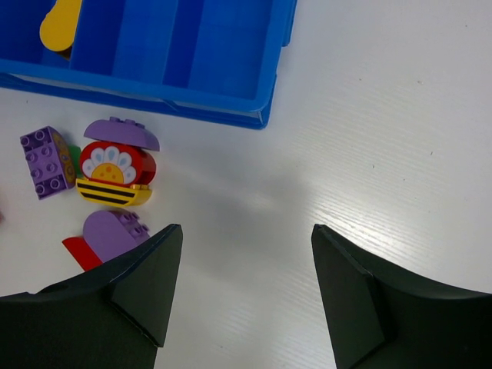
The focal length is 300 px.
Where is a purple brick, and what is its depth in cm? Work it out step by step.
Location: (51, 169)
Edges: (39, 129), (58, 191)
Size in pixels = sqrt((58 - 39)^2 + (191 - 129)^2) = 65 px
Physical size ≈ 6.2 cm
Distance = focal length * physical size / size in pixels = 300 * 6.2 / 65 = 28.6 cm
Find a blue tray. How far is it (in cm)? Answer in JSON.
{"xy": [198, 59], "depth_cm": 30.0}
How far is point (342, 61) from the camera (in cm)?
29.0
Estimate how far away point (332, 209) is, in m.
0.288
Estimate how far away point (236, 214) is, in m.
0.298
